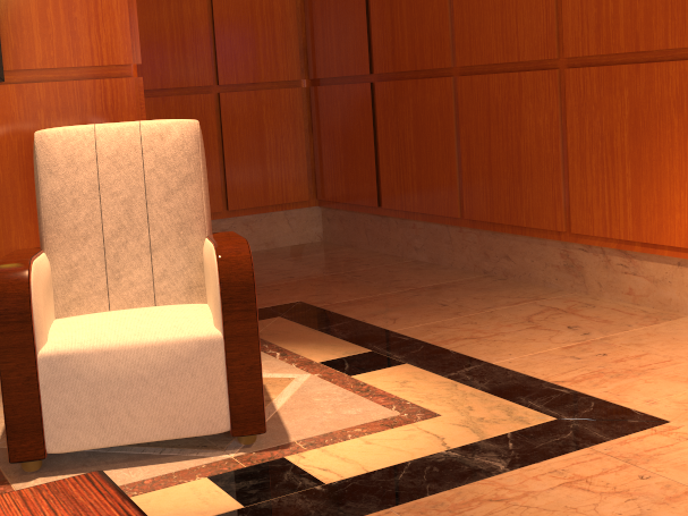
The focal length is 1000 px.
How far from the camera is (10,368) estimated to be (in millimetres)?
2791

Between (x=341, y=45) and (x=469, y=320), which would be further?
(x=341, y=45)

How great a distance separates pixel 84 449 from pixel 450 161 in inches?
119

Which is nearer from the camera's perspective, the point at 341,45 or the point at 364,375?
the point at 364,375

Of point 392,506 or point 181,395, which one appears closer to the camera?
point 392,506

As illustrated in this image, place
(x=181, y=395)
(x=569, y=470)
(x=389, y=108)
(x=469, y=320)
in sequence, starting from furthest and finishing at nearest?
(x=389, y=108) > (x=469, y=320) > (x=181, y=395) > (x=569, y=470)

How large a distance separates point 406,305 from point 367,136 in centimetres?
165

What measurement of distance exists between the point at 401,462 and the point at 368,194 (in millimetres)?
3468

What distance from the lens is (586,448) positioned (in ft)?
9.28

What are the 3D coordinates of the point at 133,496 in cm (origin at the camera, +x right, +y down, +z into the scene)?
(-56, 63, 268)

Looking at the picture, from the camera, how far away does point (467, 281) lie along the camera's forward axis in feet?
17.0

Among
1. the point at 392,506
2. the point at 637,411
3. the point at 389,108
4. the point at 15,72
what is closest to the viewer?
the point at 392,506

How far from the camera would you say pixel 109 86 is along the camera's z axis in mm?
3703

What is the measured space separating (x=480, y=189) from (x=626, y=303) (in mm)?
1044

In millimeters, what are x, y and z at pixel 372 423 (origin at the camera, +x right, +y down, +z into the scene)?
(86, 507, 3130)

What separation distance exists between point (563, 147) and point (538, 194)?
10.9 inches

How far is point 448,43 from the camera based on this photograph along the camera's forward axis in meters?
5.24

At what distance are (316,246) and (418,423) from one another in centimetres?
356

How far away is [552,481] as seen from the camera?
2.62 m

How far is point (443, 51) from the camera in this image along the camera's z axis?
17.4 feet

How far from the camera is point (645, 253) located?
14.3 ft

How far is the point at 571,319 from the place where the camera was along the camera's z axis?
4.27 meters

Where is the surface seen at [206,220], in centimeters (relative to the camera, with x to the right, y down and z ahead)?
(-45, -12, 330)
